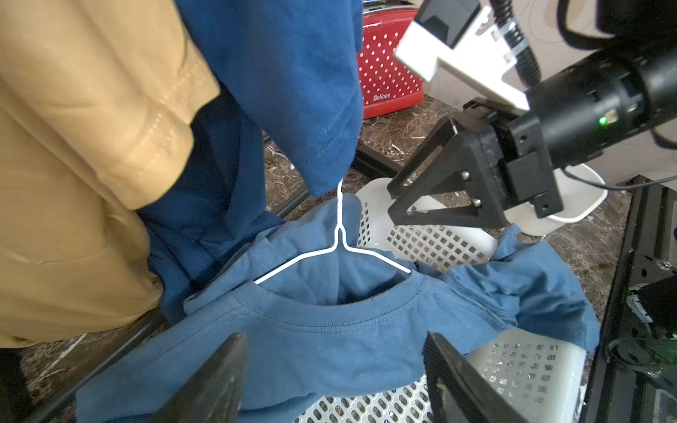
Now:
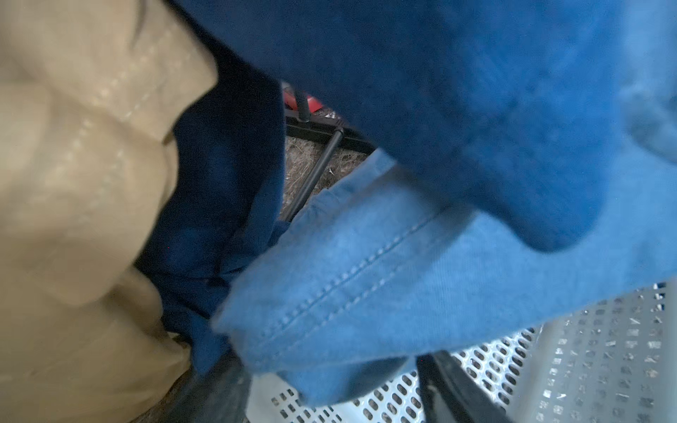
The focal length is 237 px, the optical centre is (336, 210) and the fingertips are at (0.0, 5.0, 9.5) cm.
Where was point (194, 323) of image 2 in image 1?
[171, 271]
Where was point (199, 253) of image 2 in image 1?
[193, 216]
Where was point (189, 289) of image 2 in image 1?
[177, 242]
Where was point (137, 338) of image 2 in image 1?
[121, 267]
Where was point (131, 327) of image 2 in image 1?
[119, 257]
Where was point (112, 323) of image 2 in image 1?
[106, 247]
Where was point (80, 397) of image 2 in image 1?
[67, 294]
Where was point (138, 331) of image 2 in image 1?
[122, 262]
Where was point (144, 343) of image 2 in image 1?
[126, 273]
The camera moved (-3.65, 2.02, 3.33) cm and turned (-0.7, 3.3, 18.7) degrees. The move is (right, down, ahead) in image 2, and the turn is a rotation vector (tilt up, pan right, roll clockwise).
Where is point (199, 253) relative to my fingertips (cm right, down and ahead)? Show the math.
Same point in image 1: (193, 216)
Lens distortion: small
Corrected for the turn = (193, 216) rotated by (0.7, -3.3, -18.7) degrees = (184, 263)
Parallax in x = 184 - 199 = -15 px
Pixels from centre = 184 - 336 = -152 px
Depth = (focal length * move right - pixels from centre * move ahead) / parallax = (237 * (-3.65) - (-152) * 3.33) / (-15) = (-865.05 - (-506.16)) / (-15) = -358.89 / (-15) = 23.9 cm
Right of the camera: about -13.8 cm
Down from the camera: about 4.0 cm
Offset = (right, down, depth) - fingertips = (-13.8, 4.0, 23.9) - (0.0, 5.0, 9.5) = (-13.8, -1.0, 14.4) cm
If I closed now, would that point be between the fingertips? no
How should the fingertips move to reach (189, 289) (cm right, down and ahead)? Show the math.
Same point in image 1: (177, 242)
Lens distortion: small
Corrected for the turn = (177, 242) rotated by (0.7, -3.3, -18.7) degrees = (176, 294)
Parallax in x = 176 - 189 = -13 px
Pixels from centre = 176 - 336 = -160 px
Depth = (focal length * move right - pixels from centre * move ahead) / parallax = (237 * (-3.65) - (-160) * 3.33) / (-13) = (-865.05 - (-532.8)) / (-13) = -332.25 / (-13) = 25.6 cm
Right of the camera: about -15.9 cm
Down from the camera: about 7.9 cm
Offset = (right, down, depth) - fingertips = (-15.9, 7.9, 25.6) - (0.0, 5.0, 9.5) = (-15.9, 2.9, 16.1) cm
If I closed now, would that point be between the fingertips? no
